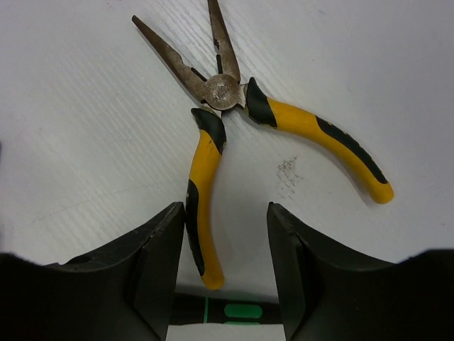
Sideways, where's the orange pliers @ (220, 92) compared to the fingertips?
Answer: left: 0.1 inches
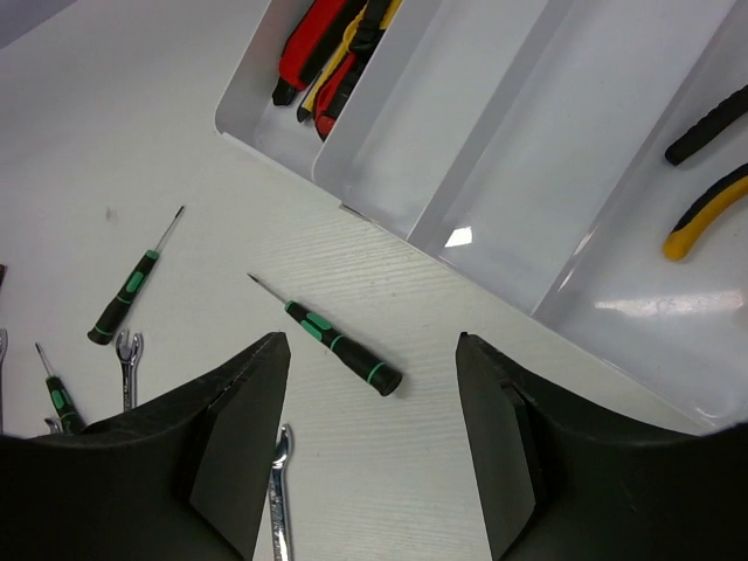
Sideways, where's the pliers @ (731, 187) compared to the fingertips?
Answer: right: 6.7 inches
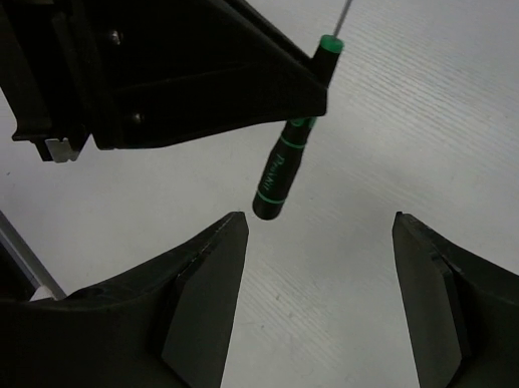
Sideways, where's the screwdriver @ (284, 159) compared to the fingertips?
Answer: left: 0.6 inches
